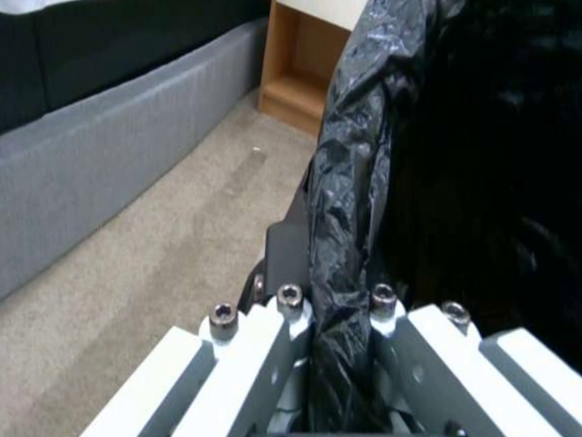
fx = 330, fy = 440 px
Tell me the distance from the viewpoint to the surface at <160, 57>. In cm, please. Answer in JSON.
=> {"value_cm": 70.6}
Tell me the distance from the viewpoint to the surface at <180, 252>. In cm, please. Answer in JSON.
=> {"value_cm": 65.1}
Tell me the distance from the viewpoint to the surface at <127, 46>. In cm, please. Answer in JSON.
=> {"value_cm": 60.8}
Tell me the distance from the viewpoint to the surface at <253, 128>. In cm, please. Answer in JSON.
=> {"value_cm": 104.7}
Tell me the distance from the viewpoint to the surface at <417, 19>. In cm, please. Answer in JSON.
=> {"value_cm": 12.1}
